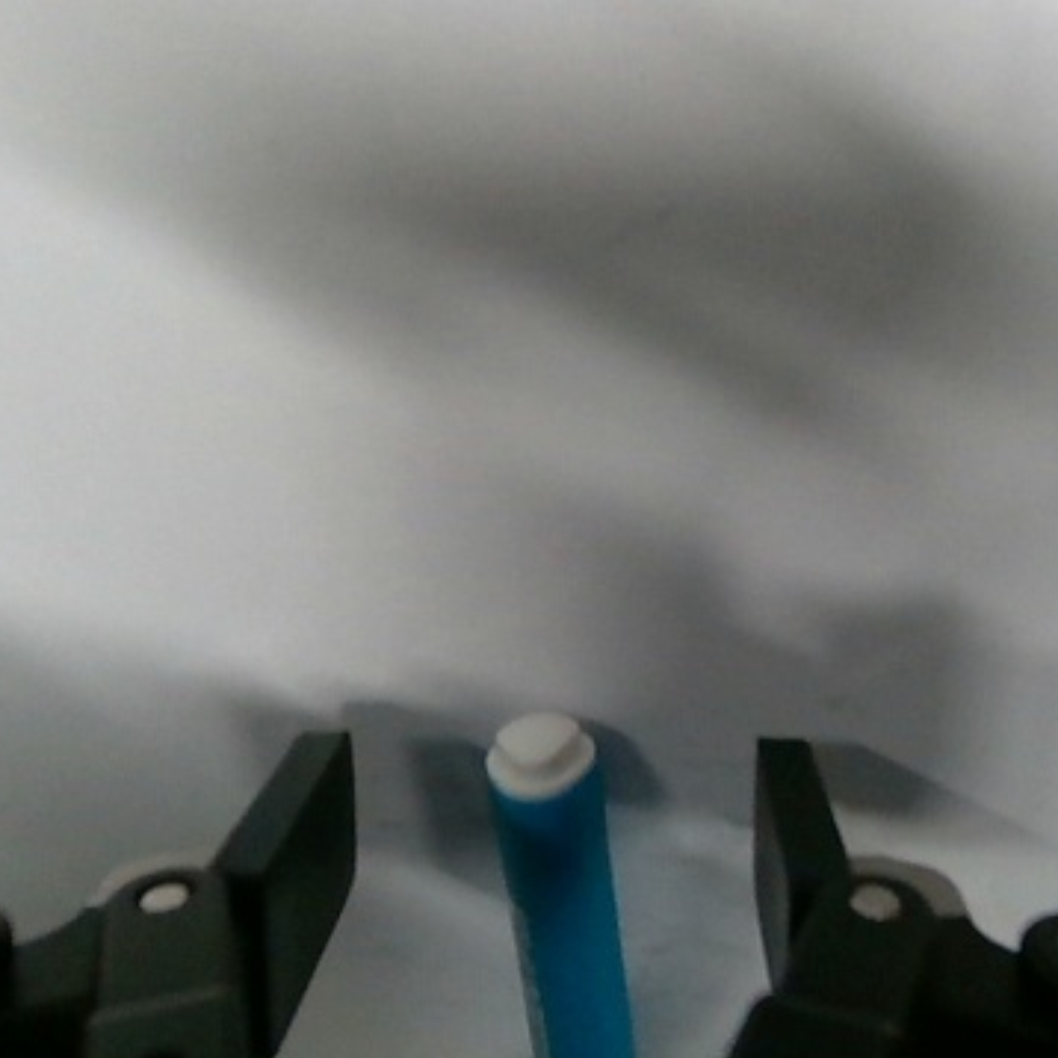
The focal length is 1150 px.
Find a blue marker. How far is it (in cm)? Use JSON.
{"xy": [565, 911], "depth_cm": 15.4}
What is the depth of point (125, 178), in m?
0.15
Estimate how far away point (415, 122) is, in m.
0.14
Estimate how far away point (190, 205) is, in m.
0.15
